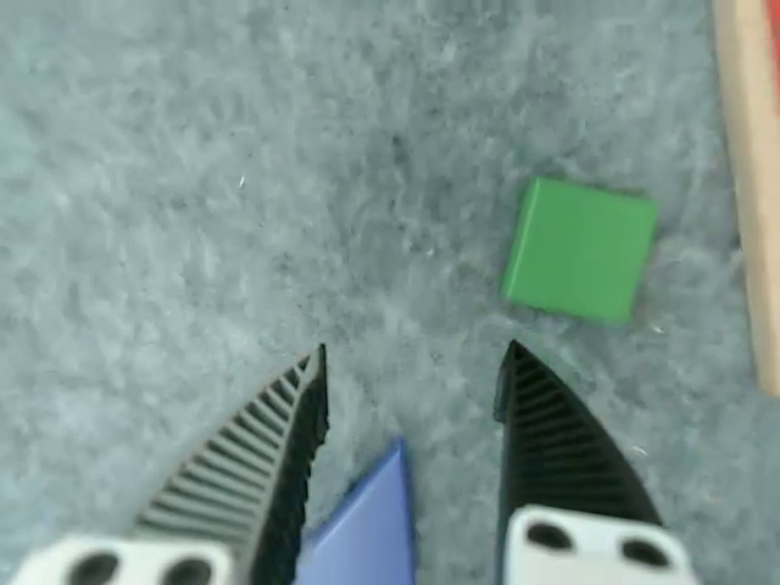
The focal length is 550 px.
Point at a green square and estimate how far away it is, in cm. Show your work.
Location: (583, 238)
Opposite edges: (515, 236), (643, 265)
Size in the image = √((643 - 515)² + (265 - 236)²) = 131 px
Actual size ≈ 3.6 cm
Depth = focal length · actual size / size in the image = 550 · 3.6 / 131 = 15.1 cm
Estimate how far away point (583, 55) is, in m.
0.155
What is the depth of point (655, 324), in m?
0.163
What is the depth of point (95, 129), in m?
0.157
